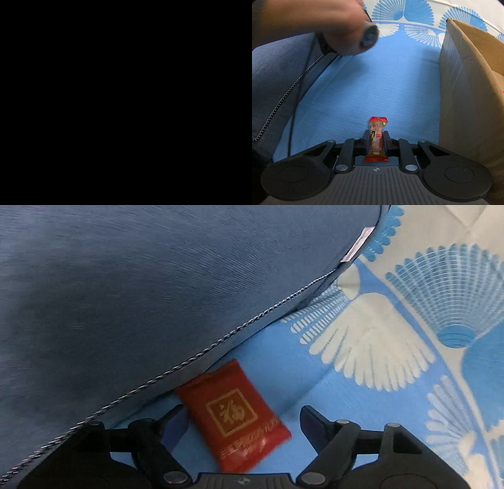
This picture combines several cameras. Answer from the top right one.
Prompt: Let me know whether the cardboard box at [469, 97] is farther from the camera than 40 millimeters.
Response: Yes.

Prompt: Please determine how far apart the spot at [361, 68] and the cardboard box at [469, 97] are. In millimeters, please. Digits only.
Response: 241

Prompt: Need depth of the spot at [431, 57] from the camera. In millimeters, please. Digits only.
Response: 293

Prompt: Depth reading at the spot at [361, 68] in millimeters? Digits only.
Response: 276

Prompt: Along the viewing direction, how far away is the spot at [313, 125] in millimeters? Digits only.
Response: 190

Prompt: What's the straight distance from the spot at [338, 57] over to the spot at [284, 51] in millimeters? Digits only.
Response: 190

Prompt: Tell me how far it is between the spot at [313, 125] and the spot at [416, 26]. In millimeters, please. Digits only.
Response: 517

